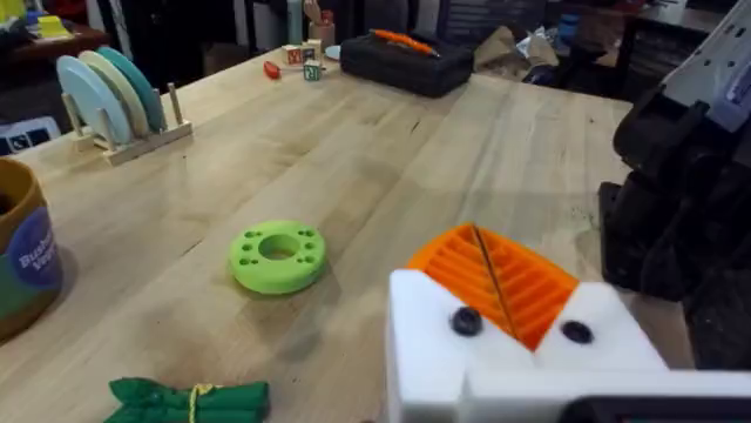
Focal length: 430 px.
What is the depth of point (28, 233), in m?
0.306
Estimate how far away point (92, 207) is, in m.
0.464
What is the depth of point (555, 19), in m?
1.713
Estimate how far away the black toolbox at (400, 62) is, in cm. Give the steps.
Physical size ≈ 26.5 cm
Opposite edges: (340, 50), (469, 76)
Size in pixels = √((469 − 340)² + (76 − 50)²) = 132 px
Distance from the camera = focal length × physical size / size in pixels = 430 × 26.5 / 132 = 86.3 cm
